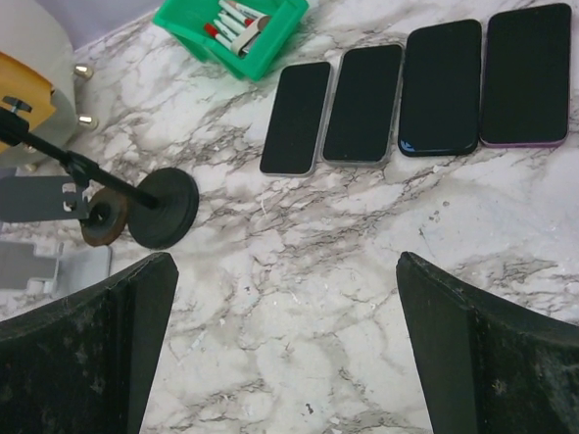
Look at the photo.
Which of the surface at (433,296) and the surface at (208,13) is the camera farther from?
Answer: the surface at (208,13)
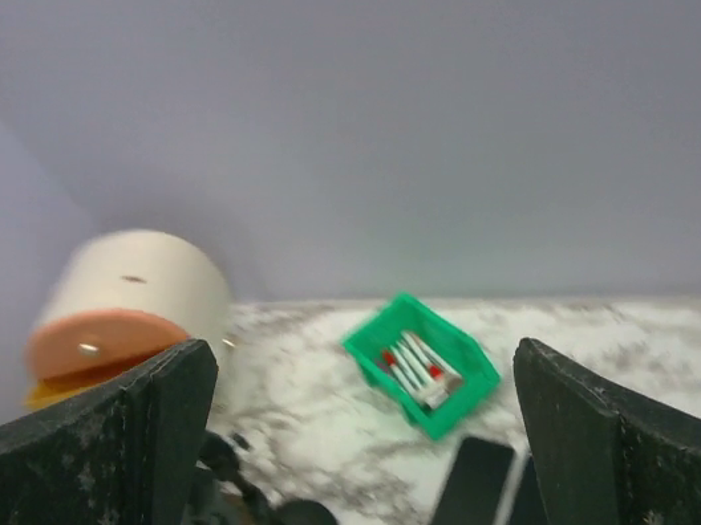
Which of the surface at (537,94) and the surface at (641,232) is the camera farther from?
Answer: the surface at (641,232)
